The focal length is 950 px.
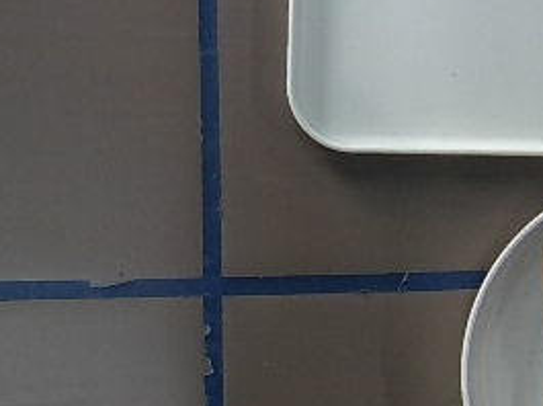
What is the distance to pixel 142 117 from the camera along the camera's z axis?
1.619 ft

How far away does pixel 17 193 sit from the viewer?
19.12 inches

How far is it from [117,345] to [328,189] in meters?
0.137

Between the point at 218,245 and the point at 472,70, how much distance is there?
15.9cm

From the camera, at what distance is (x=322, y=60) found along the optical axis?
502 millimetres

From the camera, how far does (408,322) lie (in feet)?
1.657

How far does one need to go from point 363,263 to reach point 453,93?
99mm

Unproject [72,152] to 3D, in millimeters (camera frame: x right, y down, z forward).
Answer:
(-103, -26, 489)

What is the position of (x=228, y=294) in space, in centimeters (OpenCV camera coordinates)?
(-2.3, 4.8, 49.6)

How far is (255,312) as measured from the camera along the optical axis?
1.630 ft

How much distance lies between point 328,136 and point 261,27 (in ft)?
0.217

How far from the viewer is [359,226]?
50.4 centimetres

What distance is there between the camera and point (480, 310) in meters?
0.484

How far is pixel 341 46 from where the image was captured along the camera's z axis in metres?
0.504

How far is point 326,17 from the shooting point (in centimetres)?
50.3

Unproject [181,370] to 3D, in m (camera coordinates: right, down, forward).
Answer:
(-0.047, 0.088, 0.492)

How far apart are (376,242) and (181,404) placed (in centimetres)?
13.3

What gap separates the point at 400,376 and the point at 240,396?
0.085m
